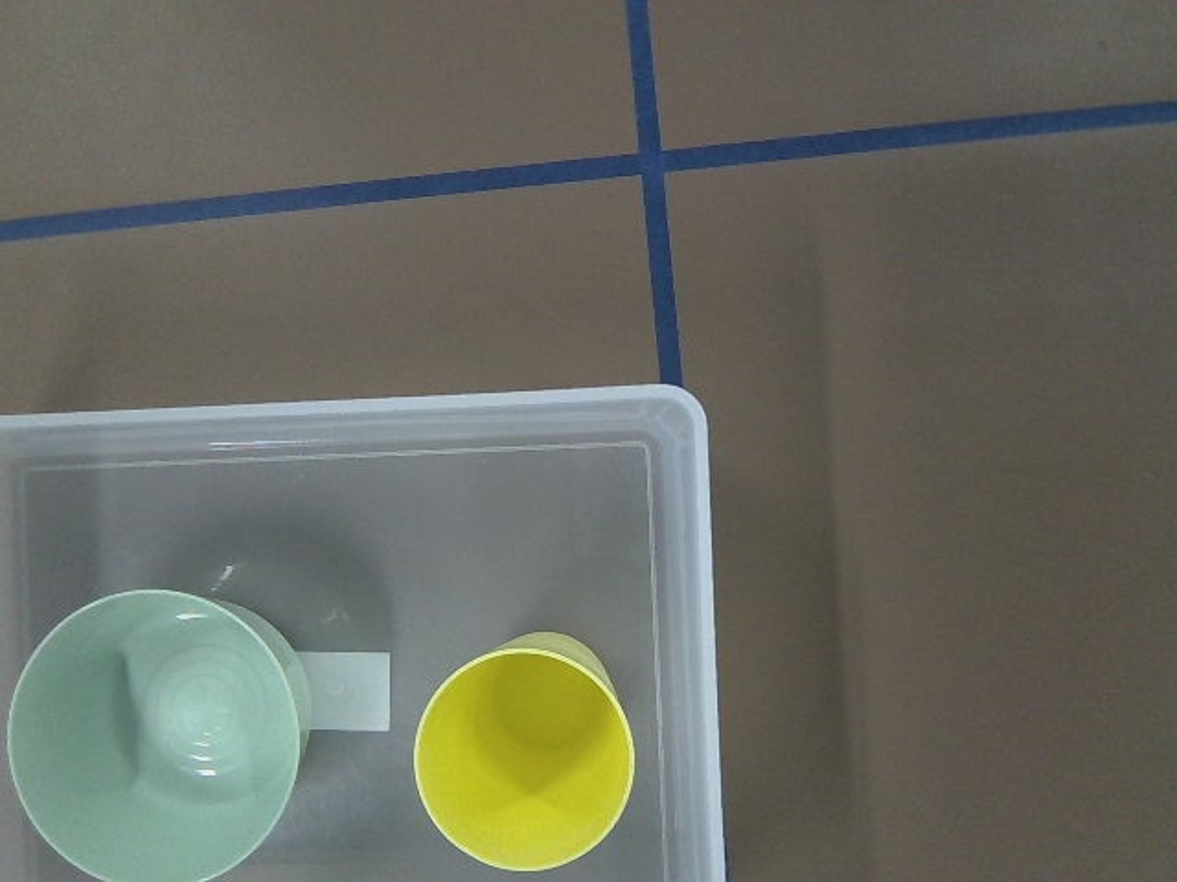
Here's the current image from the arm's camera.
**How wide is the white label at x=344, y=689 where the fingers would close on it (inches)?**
1.4

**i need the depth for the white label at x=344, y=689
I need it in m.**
0.382

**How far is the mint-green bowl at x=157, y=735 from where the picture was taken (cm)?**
37.6

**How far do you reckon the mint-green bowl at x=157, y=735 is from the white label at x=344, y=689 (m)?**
0.083

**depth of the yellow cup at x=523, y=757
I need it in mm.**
362

